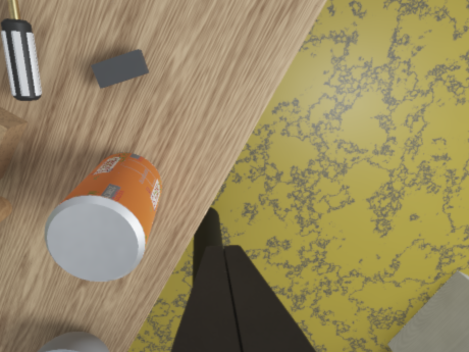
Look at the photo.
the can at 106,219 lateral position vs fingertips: left by 7.2 cm
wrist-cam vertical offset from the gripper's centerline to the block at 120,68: up by 5.9 cm
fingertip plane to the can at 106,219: 8.4 cm
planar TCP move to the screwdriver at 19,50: left by 15.9 cm / up by 7.5 cm
